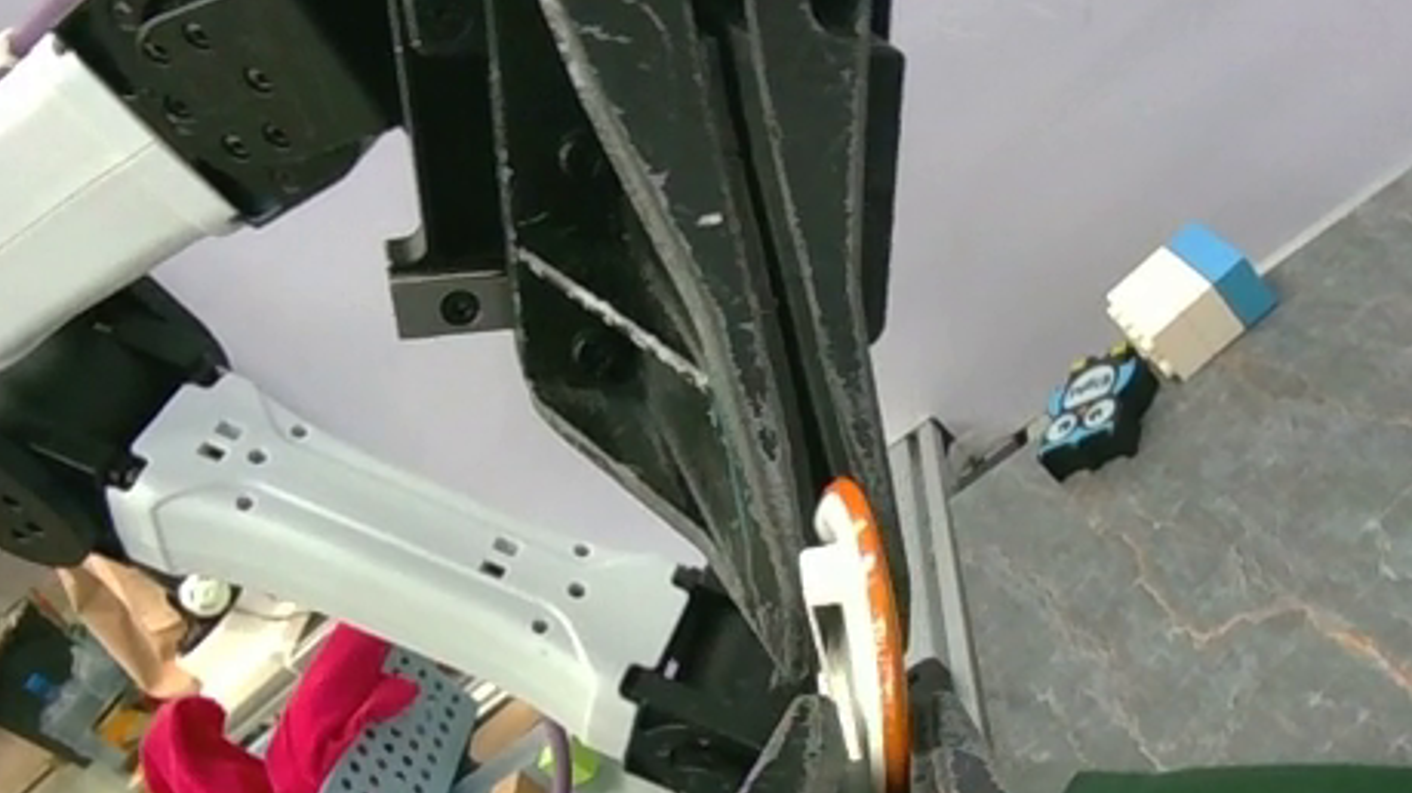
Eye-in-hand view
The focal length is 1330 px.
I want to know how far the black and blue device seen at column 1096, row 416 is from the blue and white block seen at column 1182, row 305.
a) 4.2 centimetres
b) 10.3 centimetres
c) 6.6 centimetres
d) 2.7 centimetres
c
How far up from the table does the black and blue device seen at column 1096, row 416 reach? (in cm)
1.8 centimetres
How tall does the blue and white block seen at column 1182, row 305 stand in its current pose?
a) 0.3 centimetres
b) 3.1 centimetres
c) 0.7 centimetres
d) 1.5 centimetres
b
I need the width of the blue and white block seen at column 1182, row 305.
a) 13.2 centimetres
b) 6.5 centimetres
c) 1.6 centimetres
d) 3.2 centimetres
b
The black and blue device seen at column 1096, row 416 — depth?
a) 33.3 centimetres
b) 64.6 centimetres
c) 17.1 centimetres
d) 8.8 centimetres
b
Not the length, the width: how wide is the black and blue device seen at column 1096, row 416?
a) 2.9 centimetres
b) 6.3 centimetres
b
